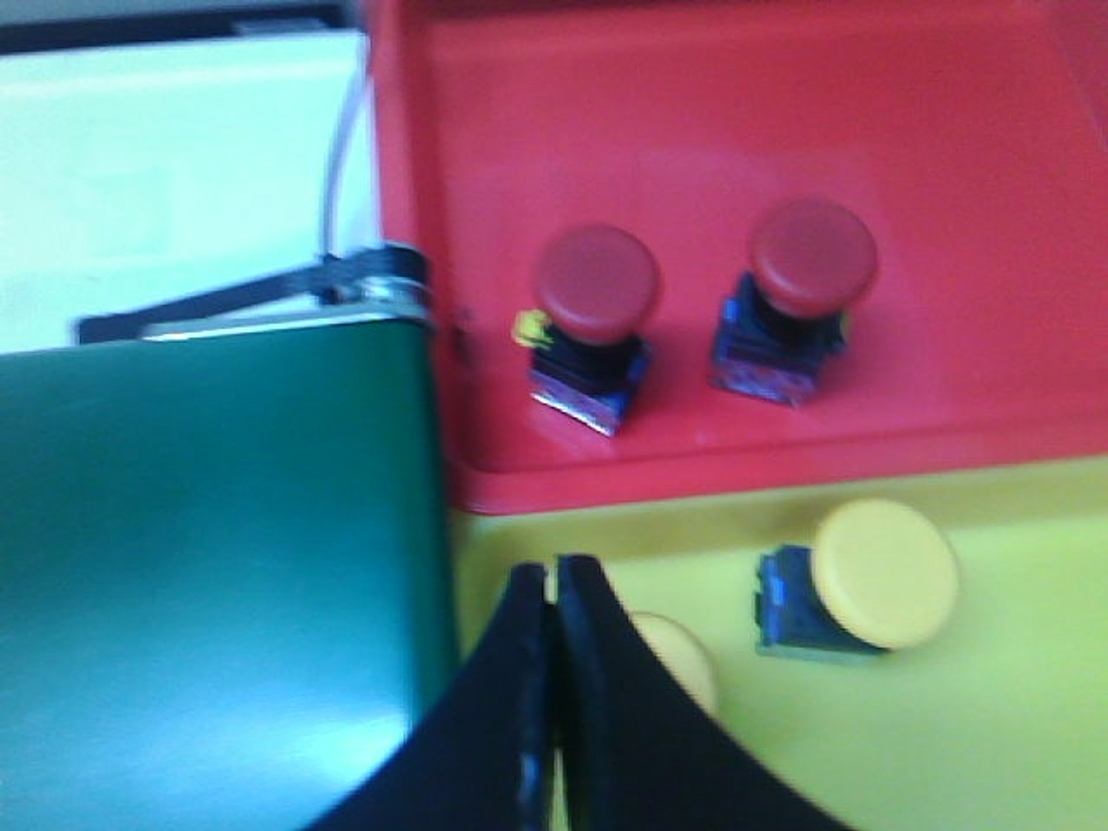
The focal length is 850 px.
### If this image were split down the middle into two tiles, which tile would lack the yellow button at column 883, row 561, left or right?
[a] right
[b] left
b

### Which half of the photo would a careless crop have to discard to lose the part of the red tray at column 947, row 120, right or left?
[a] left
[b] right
b

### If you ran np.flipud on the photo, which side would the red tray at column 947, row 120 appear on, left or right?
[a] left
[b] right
b

